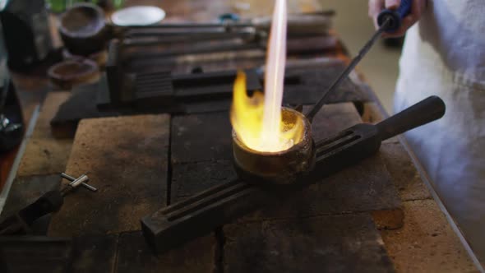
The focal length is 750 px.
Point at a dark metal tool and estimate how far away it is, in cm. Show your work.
Position in the image: (260, 195)
Edges: (146, 239), (445, 106)
Span in pixels = sqrt((445 - 146)^2 + (239 - 106)^2) = 327 px
Real span ≈ 35.0 cm
Depth = focal length * real span / span in pixels = 750 * 35.0 / 327 = 80.3 cm
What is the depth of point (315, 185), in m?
0.85
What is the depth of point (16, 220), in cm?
78.2
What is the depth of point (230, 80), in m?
1.08
